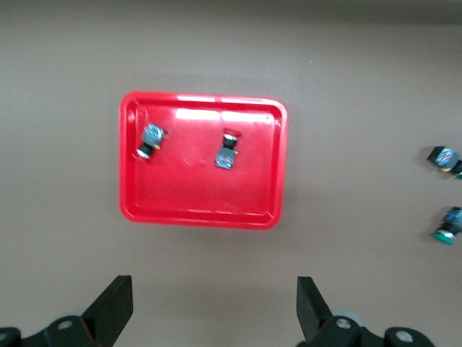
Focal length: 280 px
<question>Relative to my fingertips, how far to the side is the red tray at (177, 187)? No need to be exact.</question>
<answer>4 in left or so.</answer>
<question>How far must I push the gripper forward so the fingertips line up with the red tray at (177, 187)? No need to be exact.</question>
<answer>That'd be 17 in.</answer>
